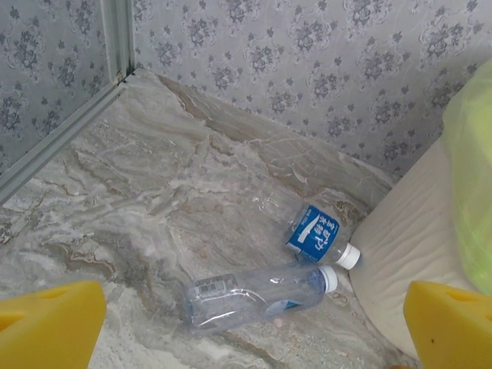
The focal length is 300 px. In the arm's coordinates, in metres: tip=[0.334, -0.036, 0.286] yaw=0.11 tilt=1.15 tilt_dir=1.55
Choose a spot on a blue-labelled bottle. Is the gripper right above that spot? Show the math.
Blue-labelled bottle: pixel (314, 237)
Where the gripper would land: below the picture
Error right in the picture ≈ 0.138 m
Error up in the picture ≈ 0.154 m
Picture right, in the arm's axes = (cos(yaw), sin(yaw)) = (cos(0.11), sin(0.11)) = (0.994, 0.110)
Picture up, in the arm's axes = (-sin(yaw), cos(yaw)) = (-0.110, 0.994)
Move = error right * picture right + error up * picture up = 0.138 * (0.994, 0.110) + 0.154 * (-0.110, 0.994) = (0.120, 0.168) m
New position = tip + move = (0.334, -0.036) + (0.120, 0.168) = (0.454, 0.132) m
Length of the move = sqrt(0.120^2 + 0.168^2) = 0.206 m
Lined up (within 0.02 m)? 0.206 >= 0.02, so no
